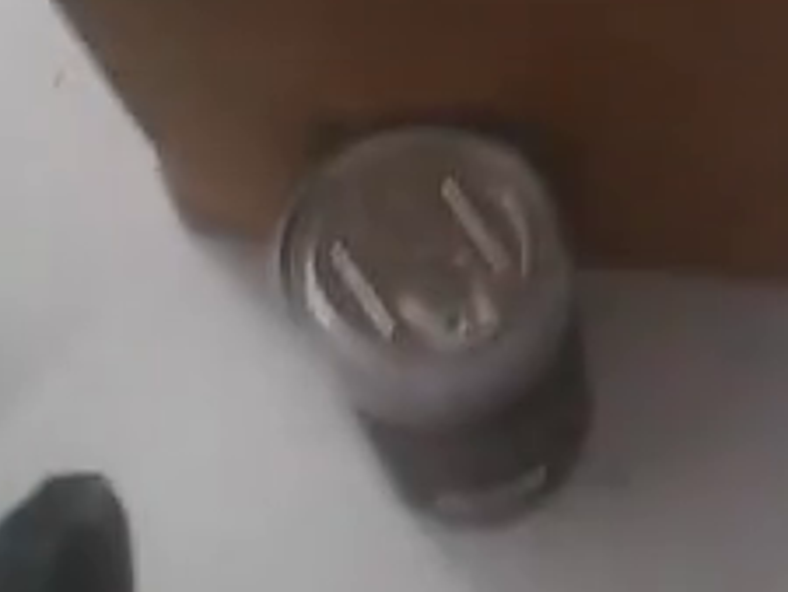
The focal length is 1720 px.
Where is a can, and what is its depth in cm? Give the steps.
Position in the image: (436, 306)
Opposite edges: (342, 387), (564, 247)
Size in pixels = sqrt((564 - 342)^2 + (387 - 247)^2) = 262 px
Actual size ≈ 6.3 cm
Distance = focal length * actual size / size in pixels = 1720 * 6.3 / 262 = 41.4 cm
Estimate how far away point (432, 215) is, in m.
0.423
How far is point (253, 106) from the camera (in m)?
0.442
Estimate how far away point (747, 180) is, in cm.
46.8
